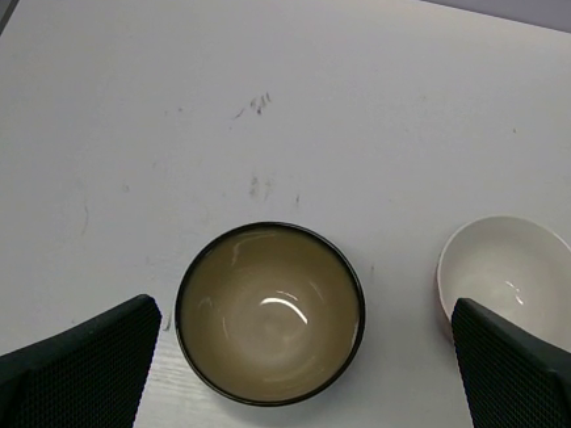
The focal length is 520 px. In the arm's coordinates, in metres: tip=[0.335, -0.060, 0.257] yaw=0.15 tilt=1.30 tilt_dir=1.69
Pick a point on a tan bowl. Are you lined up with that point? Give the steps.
Tan bowl: at (271, 311)
Going straight down, the gripper lands at: (274, 395)
Gap right in the picture ≈ -0.005 m
Gap up in the picture ≈ 0.066 m
Picture right, in the arm's axes = (cos(yaw), sin(yaw)) = (cos(0.15), sin(0.15)) = (0.989, 0.149)
Picture up, in the arm's axes = (-sin(yaw), cos(yaw)) = (-0.149, 0.989)
Move = gap right × picture right + gap up × picture up = -0.005 × (0.989, 0.149) + 0.066 × (-0.149, 0.989) = (-0.015, 0.065) m
New position = tip + move = (0.335, -0.060) + (-0.015, 0.065) = (0.320, 0.005) m
Distance to move = √((-0.015)² + 0.065²) = 0.067 m
Lined up (within 0.02 m)? 0.067 ≥ 0.02, so no
